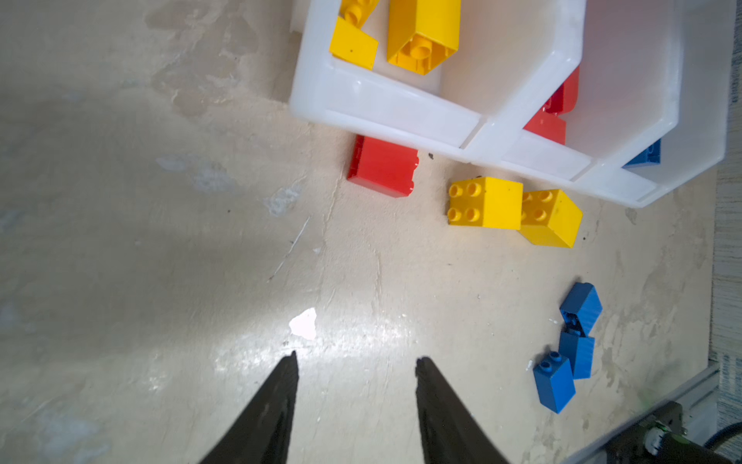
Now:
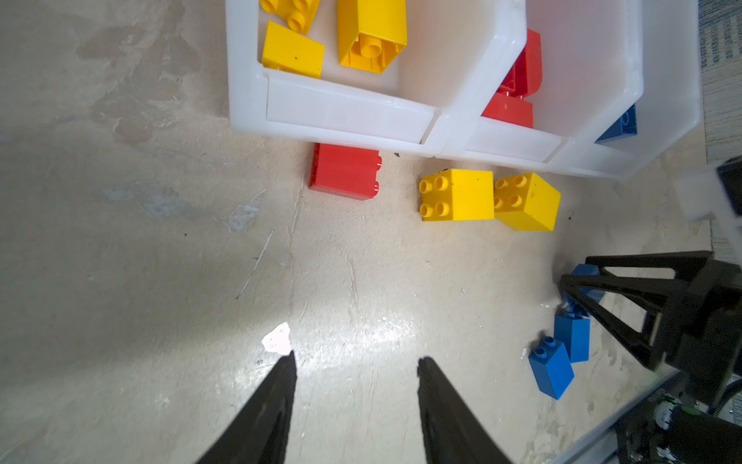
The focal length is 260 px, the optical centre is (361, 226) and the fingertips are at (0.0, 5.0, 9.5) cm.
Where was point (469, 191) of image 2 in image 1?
[500, 200]
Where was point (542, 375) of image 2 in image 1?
[544, 388]
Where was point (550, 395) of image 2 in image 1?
[550, 408]
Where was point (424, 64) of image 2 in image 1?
[471, 71]
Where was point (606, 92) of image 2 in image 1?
[641, 119]
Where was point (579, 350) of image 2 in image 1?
[582, 367]
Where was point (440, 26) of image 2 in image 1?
[492, 36]
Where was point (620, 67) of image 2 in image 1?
[659, 96]
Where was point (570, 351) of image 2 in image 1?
[573, 367]
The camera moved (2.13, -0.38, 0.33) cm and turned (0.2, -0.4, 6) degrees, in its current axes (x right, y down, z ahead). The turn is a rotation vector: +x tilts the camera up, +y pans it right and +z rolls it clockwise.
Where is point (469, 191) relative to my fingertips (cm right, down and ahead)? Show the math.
In image 1: (500, 200)
Lens distortion: small
Corrected for the turn = (500, 200) rotated by (-0.2, 0.4, -6) degrees = (499, 186)
Disparity in x = 499 - 469 = 30 px
Pixels from centre = 499 - 361 = 138 px
Depth = (focal length * move right - pixels from centre * move ahead) / disparity = (260 * 2.13 - 138 * 0.33) / 30 = (553.8 - 45.54) / 30 = 508.26 / 30 = 16.9 cm
Right of the camera ≈ 7.0 cm
Down from the camera ≈ -2.1 cm
Offset = (right, down, depth) - fingertips = (7.0, -2.1, 16.9) - (0.0, 5.0, 9.5) = (7.0, -7.1, 7.4) cm
Between the fingers? no
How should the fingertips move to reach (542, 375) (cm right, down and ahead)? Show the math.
In image 1: (544, 388)
Lens distortion: small
Corrected for the turn = (544, 388) rotated by (-0.2, 0.4, -6) degrees = (563, 370)
Disparity in x = 563 - 542 = 21 px
Pixels from centre = 563 - 361 = 202 px
Depth = (focal length * move right - pixels from centre * move ahead) / disparity = (260 * 2.13 - 202 * 0.33) / 21 = (553.8 - 66.66) / 21 = 487.14 / 21 = 23.2 cm
Right of the camera ≈ 16.2 cm
Down from the camera ≈ 12.5 cm
Offset = (right, down, depth) - fingertips = (16.2, 12.5, 23.2) - (0.0, 5.0, 9.5) = (16.2, 7.5, 13.7) cm
Between the fingers? no
